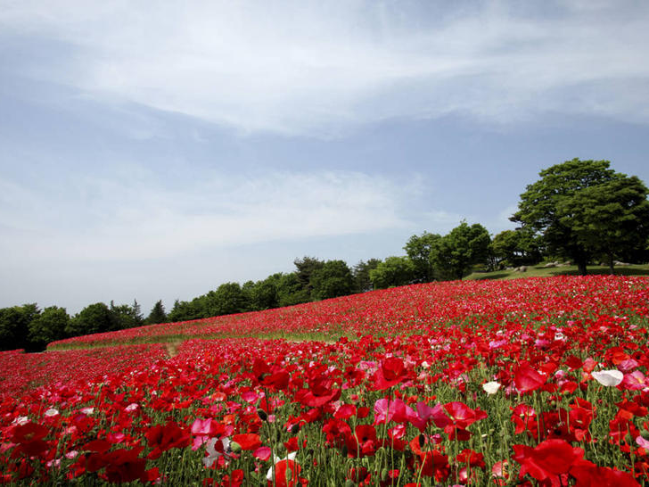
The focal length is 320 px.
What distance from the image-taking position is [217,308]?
5256cm

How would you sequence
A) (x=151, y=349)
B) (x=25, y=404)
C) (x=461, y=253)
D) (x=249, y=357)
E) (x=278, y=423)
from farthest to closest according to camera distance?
1. (x=461, y=253)
2. (x=151, y=349)
3. (x=249, y=357)
4. (x=25, y=404)
5. (x=278, y=423)

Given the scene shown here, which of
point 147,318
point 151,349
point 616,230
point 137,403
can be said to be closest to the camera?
point 137,403

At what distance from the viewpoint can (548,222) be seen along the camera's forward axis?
31.6 meters

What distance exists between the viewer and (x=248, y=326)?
2302cm

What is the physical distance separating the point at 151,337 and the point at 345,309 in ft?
55.0

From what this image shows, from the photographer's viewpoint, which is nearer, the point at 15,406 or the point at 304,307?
the point at 15,406

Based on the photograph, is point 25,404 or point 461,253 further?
point 461,253

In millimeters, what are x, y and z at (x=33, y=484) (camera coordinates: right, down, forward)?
(-2117, 1759, 2364)

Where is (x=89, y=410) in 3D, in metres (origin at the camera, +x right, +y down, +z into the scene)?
(-2.17, 1.55, 2.99)

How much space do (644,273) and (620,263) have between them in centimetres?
1805

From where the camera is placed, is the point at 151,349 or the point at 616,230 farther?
the point at 616,230

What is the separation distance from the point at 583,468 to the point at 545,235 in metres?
37.6

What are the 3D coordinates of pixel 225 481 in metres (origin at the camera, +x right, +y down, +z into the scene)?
(-0.62, 1.50, 2.02)

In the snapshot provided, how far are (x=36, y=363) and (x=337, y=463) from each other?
25.5m

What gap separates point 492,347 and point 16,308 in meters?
65.9

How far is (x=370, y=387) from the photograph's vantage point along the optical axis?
332 cm

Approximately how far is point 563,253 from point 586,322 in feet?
108

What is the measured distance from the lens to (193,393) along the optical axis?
11.3 feet

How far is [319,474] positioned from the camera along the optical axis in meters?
1.87

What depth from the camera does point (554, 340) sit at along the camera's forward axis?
3.48m

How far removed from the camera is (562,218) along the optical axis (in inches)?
1133

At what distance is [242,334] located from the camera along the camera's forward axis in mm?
21145
